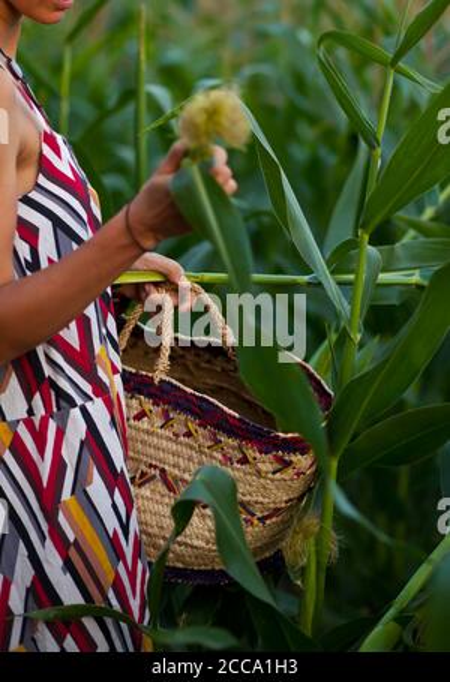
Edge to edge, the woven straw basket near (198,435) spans 0.43 m.
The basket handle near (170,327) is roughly 0.16 m across.
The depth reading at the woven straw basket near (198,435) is 3.44 m.
